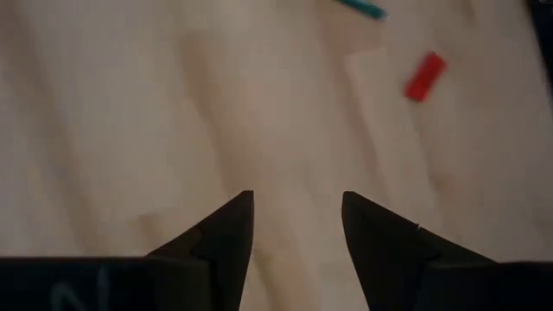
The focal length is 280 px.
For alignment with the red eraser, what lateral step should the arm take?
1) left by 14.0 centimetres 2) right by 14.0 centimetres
2
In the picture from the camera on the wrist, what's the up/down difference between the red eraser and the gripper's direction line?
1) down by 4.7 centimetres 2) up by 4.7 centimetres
2
